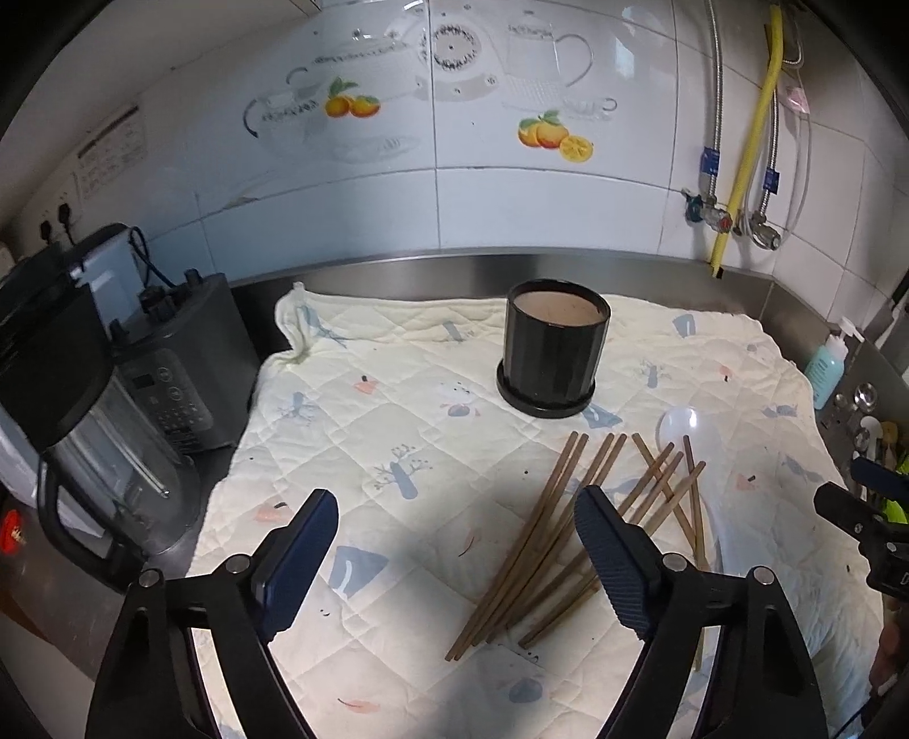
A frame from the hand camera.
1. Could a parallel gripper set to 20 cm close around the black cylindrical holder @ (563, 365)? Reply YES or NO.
YES
